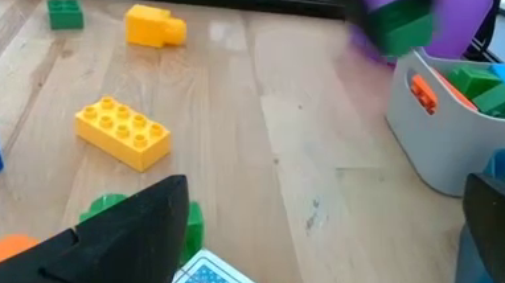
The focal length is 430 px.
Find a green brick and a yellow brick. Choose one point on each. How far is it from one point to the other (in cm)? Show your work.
Green brick: at (62, 7), depth ≈ 44.1 cm
Yellow brick: at (113, 127), depth ≈ 30.3 cm
Difference in the image plane ≈ 16.2 cm
Depth difference = 44.1 − 30.3 = 13.8 cm
Straight-line distance = √(difference in the image plane² + depth difference²) = √(16.2² + 13.8²) = 21.3 cm
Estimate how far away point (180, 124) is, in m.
0.351
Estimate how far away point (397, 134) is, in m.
0.387
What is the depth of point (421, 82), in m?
0.343
